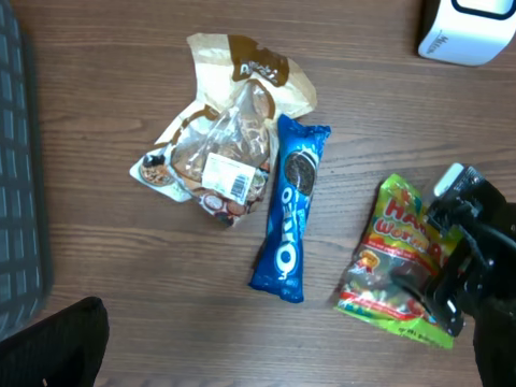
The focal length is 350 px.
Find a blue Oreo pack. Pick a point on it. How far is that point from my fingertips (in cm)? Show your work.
Where the fingertips would meet: at (283, 317), depth ≈ 9.5 cm
Blue Oreo pack: at (290, 210), depth ≈ 36.3 cm
Forward = object depth - fingertip depth = 36.3 - 9.5 = 26.8 cm
Right of the fingertips ≈ 0.5 cm
Down from the fingertips ≈ -1.7 cm
Total distance = √(forward² + right² + down²) = √(26.8² + 0.5² + (-1.7)²) = 26.9 cm
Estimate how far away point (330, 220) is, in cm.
40.5
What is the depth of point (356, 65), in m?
0.42
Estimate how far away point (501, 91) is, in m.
0.43
